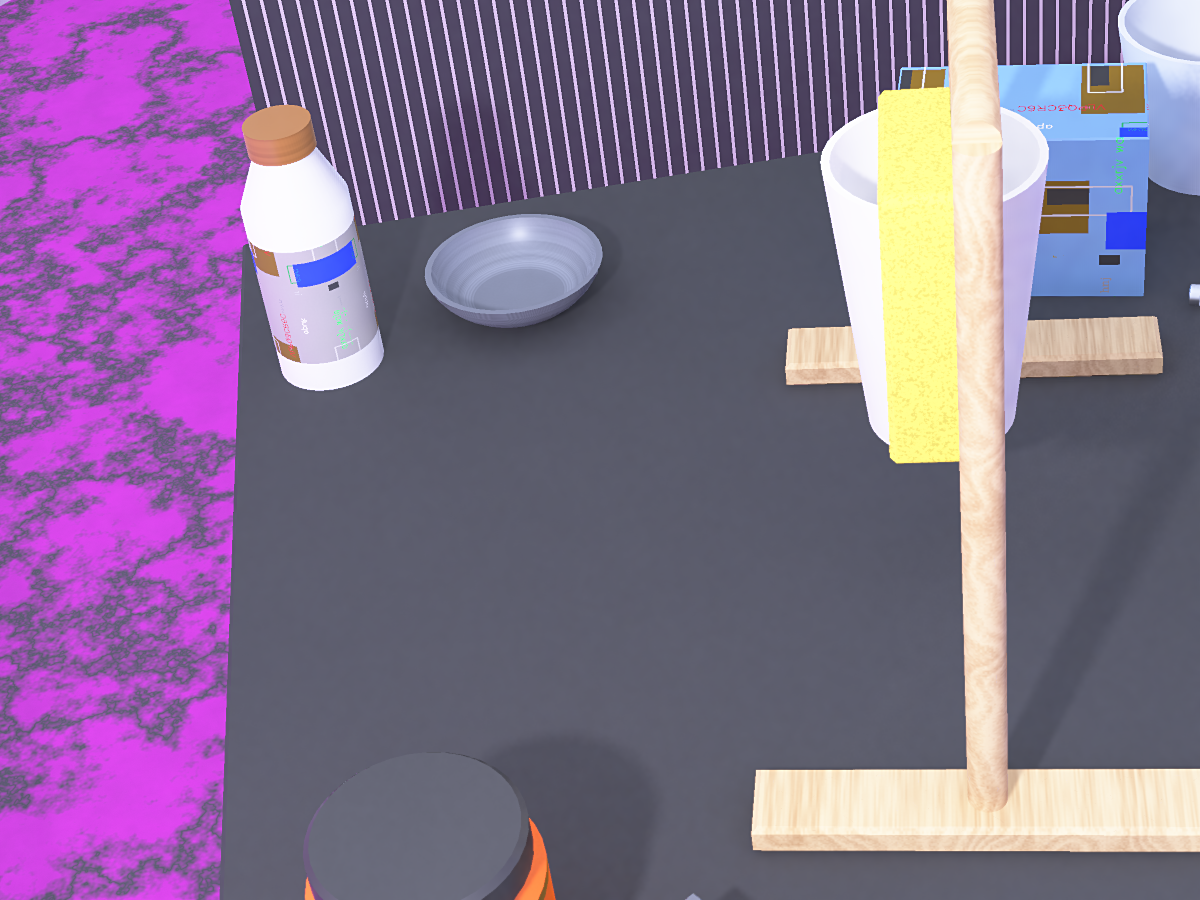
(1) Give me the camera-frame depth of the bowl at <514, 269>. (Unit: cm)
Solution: 106.2
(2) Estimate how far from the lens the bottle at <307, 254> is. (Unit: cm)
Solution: 96.4
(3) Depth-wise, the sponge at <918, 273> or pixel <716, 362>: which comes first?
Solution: sponge at <918, 273>
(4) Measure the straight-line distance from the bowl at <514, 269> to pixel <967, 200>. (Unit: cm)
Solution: 48.3
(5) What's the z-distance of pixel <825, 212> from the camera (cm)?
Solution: 107.6
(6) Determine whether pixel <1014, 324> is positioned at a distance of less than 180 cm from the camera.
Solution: yes
